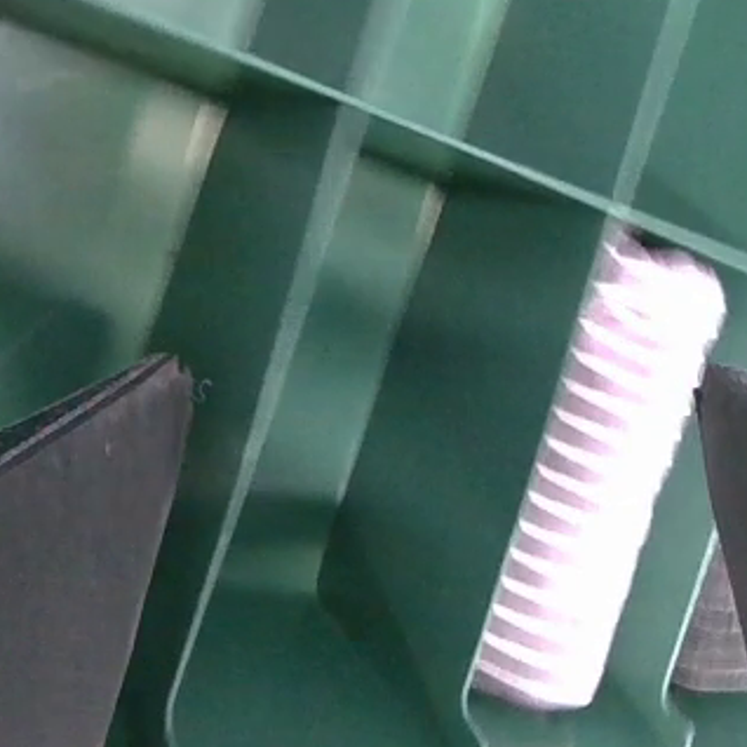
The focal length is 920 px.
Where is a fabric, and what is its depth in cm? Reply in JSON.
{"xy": [651, 318], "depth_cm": 19.3}
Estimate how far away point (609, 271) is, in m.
0.19
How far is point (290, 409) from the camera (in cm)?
22.0
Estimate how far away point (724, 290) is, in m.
0.21
